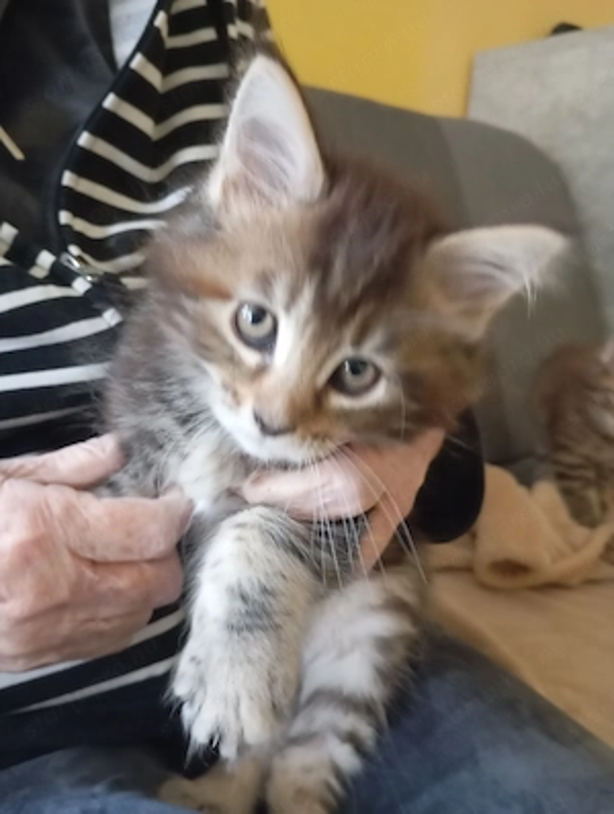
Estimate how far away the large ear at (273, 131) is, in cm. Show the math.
Edges: (267, 56), (267, 199)
Actual size: about 6.2 cm
Size in the image = 199 - 56 = 143 px
Focal length: about 660 px
Depth = focal length * actual size / size in the image = 660 * 6.2 / 143 = 28.6 cm
